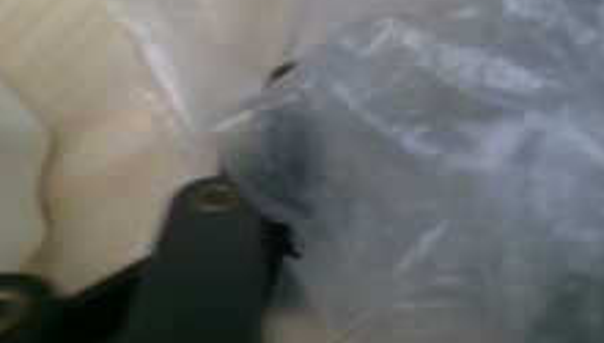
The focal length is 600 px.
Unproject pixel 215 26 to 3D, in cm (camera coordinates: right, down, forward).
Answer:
(-1.8, -3.1, 12.6)

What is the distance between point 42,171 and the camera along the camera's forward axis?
14.6cm

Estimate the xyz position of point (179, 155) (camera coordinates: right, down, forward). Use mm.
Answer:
(-26, -4, 132)

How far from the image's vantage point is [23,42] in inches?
5.86

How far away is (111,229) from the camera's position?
14.2 centimetres

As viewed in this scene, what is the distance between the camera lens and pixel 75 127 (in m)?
0.145

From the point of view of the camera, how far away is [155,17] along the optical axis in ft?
0.427

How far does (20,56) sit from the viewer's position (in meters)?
0.149

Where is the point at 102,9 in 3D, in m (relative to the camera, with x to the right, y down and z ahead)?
(-0.048, -0.039, 0.144)

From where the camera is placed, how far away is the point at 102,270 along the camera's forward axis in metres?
0.142

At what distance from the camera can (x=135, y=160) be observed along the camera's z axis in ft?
0.466

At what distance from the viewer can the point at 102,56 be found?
0.475 ft
